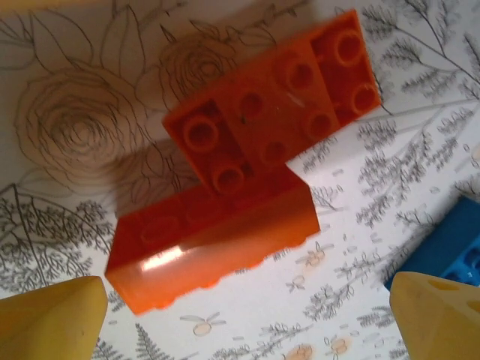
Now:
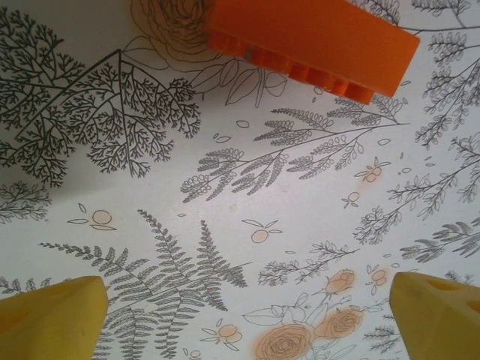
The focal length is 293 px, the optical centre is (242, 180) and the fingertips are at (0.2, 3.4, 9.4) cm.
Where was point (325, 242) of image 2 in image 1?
[274, 324]
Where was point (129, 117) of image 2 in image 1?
[37, 243]
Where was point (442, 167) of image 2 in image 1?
[390, 240]
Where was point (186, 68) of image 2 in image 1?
[92, 191]
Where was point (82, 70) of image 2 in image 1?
out of view
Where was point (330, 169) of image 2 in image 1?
[268, 260]
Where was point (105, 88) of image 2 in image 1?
[4, 221]
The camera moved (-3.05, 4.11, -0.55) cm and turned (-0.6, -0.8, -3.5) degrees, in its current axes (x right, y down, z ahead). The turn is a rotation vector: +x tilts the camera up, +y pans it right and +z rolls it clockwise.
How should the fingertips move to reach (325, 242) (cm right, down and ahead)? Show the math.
Same point in image 1: (274, 324)
Lens distortion: small
Corrected for the turn = (274, 324) rotated by (0.6, 0.8, 3.5) degrees = (269, 322)
Shift in y = 322 - 242 = 80 px
Pixels from centre = 322 - 180 = 142 px
Depth = (focal length * move down - pixels from centre * move ahead) / shift = (293 * 4.11 - 142 * (-0.55)) / 80 = (1204.23 - (-78.1)) / 80 = 1282.33 / 80 = 16.0 cm
Right of the camera = (x - centre x) * depth / focal length = (325 - 242) * 16.0 / 293 = 4.5 cm
Down from the camera = (y - centre y) * depth / focal length = (242 - 180) * 16.0 / 293 = 3.4 cm
Offset = (right, down, depth) - fingertips = (4.5, 3.4, 16.0) - (0.2, 3.4, 9.4) = (4.3, 0.0, 6.6) cm
If I closed now, would that point be between the fingertips? no
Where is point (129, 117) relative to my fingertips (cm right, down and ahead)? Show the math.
Same point in image 1: (37, 243)
Lens distortion: small
Corrected for the turn = (37, 243) rotated by (0.6, 0.8, 3.5) degrees = (40, 227)
Shift in y = 227 - 117 = 110 px
Pixels from centre = 227 - 180 = 47 px
Depth = (focal length * move down - pixels from centre * move ahead) / shift = (293 * 4.11 - 47 * (-0.55)) / 110 = (1204.23 - (-25.85)) / 110 = 1230.08 / 110 = 11.2 cm
Right of the camera = (x - centre x) * depth / focal length = (129 - 242) * 11.2 / 293 = -4.3 cm
Down from the camera = (y - centre y) * depth / focal length = (117 - 180) * 11.2 / 293 = -2.4 cm
Offset = (right, down, depth) - fingertips = (-4.3, -2.4, 11.2) - (0.2, 3.4, 9.4) = (-4.5, -5.8, 1.8) cm
If I closed now, would that point be between the fingertips? no
